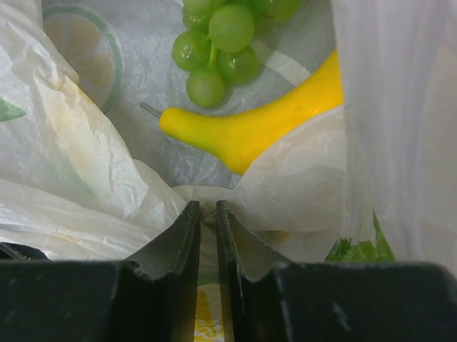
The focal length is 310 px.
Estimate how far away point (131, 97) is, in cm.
16.2
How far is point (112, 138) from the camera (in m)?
0.141
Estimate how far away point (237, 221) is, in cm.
11.2
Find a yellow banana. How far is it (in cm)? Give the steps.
Position in the image: (253, 129)
Endpoints: (192, 145), (342, 93)
Apparent size = sqrt((342 - 192)^2 + (145 - 93)^2) = 159 px
Actual size ≈ 7.0 cm
Depth = focal length * actual size / apparent size = 310 * 7.0 / 159 = 13.6 cm
